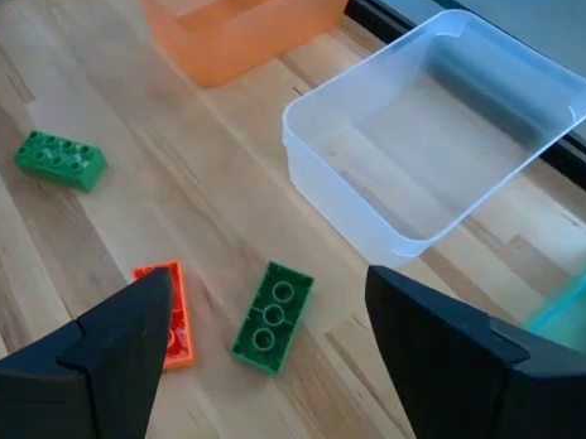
Lengthwise, the green block near 265,338 comes in at around 6 cm.
The camera depth at the red-orange block near 178,348 is 25 cm.
A string stretched from the green block near 265,338 to the red-orange block near 178,348 would measure 5 cm.
The width across the green block near 265,338 works out to 3 cm.
